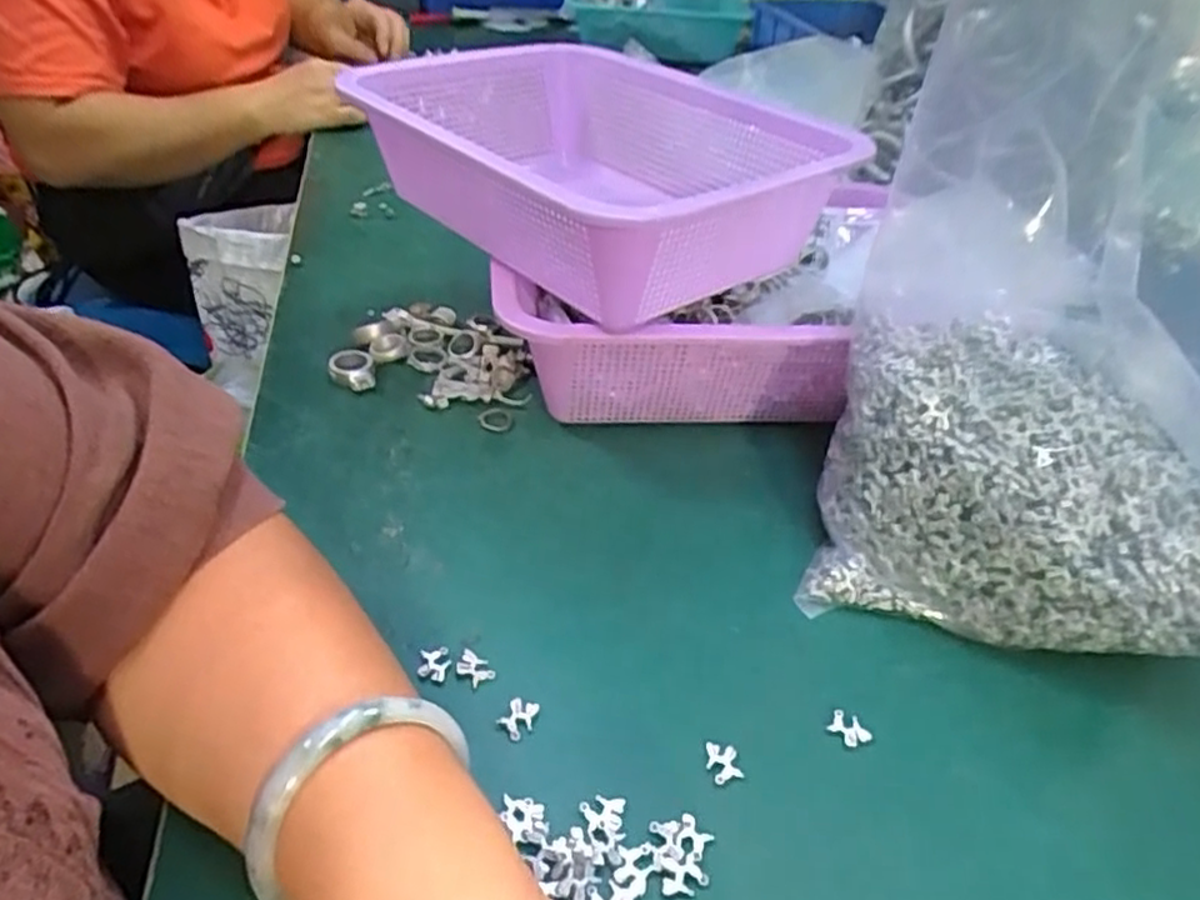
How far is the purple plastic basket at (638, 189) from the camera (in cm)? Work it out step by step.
Edges: (337, 77), (808, 240)
True span ≈ 28.3 cm
Span in the image = √((808 − 337)² + (240 − 77)²) = 498 px
Focal length ≈ 800 px
Distance = focal length × true span ÷ span in the image = 800 × 28.3 ÷ 498 = 45.5 cm
